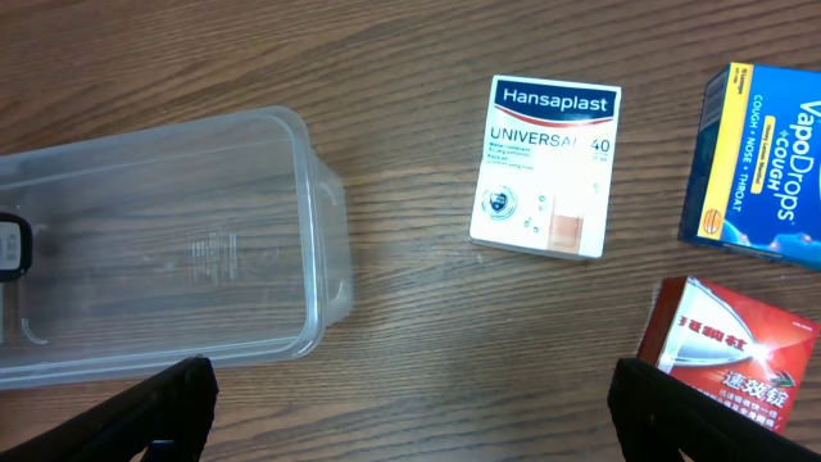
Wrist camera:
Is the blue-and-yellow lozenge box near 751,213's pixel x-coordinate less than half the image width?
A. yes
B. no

B

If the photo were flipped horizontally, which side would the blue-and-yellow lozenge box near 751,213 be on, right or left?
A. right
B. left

B

